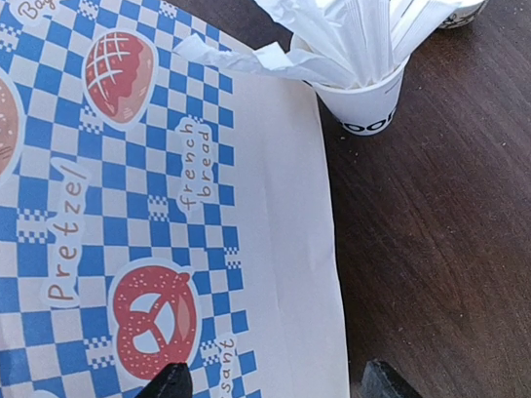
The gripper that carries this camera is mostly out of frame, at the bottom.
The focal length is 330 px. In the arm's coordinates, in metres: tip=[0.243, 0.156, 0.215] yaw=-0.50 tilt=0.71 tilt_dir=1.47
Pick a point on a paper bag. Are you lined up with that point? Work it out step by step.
Paper bag: at (124, 222)
Going straight down, the gripper lands at: (348, 314)
Gap right in the picture ≈ -0.071 m
Gap up in the picture ≈ 0.057 m
Picture right, in the arm's axes = (cos(yaw), sin(yaw)) = (cos(-0.50), sin(-0.50)) = (0.878, -0.479)
Picture up, in the arm's axes = (-sin(yaw), cos(yaw)) = (0.479, 0.878)
Move = gap right × picture right + gap up × picture up = -0.071 × (0.878, -0.479) + 0.057 × (0.479, 0.878) = (-0.035, 0.084) m
Target = tip + move = (0.243, 0.156) + (-0.035, 0.084) = (0.208, 0.240) m
Distance to move = √((-0.035)² + 0.084²) = 0.091 m
Lined up (within 0.02 m)? 0.091 ≥ 0.02, so no
